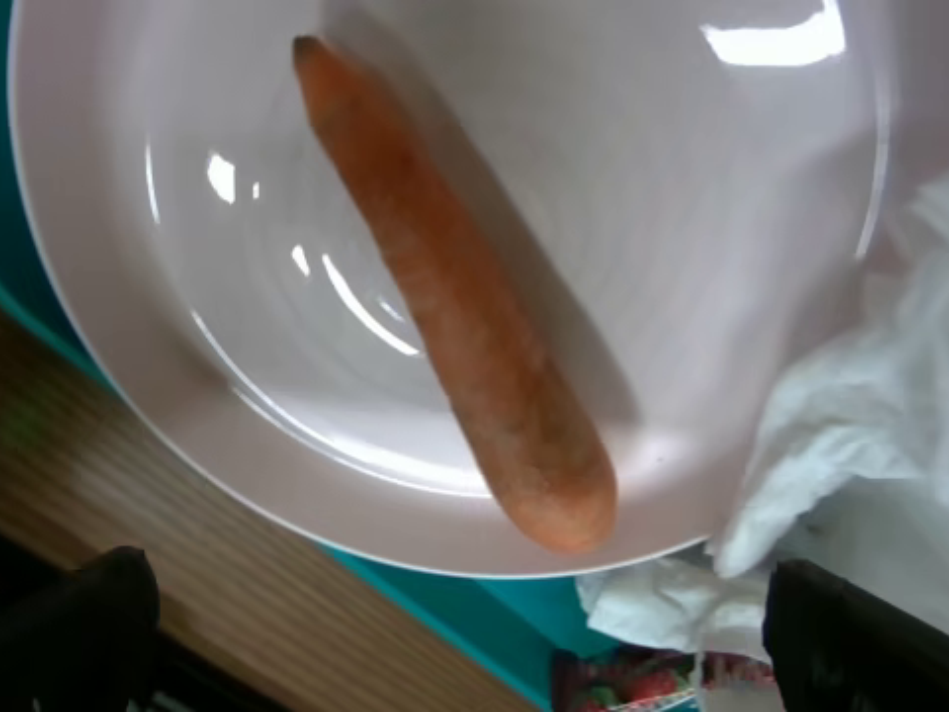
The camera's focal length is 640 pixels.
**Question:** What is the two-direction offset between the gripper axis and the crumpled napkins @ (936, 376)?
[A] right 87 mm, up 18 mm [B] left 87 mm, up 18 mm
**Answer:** A

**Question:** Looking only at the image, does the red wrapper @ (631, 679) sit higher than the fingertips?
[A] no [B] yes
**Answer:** A

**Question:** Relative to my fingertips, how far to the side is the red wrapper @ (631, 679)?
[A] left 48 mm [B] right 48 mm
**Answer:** B

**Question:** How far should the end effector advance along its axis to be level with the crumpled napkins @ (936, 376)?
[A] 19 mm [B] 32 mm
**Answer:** B

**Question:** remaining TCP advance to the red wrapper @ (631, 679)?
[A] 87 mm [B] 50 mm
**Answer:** B

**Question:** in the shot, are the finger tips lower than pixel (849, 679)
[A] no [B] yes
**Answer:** A

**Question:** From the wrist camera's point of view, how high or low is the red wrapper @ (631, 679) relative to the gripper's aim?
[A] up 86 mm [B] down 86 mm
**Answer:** B

